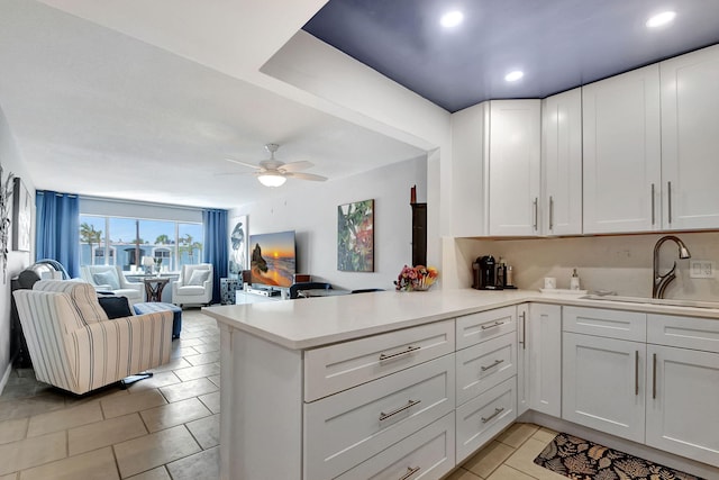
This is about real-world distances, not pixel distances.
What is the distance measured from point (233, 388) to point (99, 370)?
1.99 meters

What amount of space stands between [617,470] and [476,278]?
1456 millimetres

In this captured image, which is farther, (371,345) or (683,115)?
(683,115)

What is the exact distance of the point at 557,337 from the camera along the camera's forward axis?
2.17 metres

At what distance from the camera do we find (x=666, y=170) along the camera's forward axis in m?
2.06

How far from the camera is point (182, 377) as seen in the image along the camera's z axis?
3.19 metres

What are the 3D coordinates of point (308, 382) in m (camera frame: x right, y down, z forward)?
(-0.16, 0.45, 1.09)

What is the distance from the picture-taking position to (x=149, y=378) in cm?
318

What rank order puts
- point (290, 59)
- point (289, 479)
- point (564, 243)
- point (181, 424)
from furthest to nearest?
point (564, 243) > point (181, 424) > point (290, 59) > point (289, 479)

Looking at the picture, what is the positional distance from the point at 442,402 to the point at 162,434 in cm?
181

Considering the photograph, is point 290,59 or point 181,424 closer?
point 290,59

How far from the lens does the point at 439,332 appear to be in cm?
157

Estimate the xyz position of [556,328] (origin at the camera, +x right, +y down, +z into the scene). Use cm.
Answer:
(125, 56, 217)

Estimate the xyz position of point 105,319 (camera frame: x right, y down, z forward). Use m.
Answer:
(-2.09, 0.66, 2.82)

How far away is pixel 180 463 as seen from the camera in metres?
1.88

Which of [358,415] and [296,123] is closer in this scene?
[358,415]

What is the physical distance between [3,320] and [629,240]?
5.14 m

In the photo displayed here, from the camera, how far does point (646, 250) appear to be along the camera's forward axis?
2332mm

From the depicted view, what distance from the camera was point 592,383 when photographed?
204 centimetres

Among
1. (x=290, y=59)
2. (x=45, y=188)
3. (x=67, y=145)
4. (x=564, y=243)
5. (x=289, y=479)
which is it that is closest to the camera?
(x=289, y=479)

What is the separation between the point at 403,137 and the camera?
2514 millimetres

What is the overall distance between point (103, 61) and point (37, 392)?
8.84 feet

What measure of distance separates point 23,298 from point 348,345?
312cm
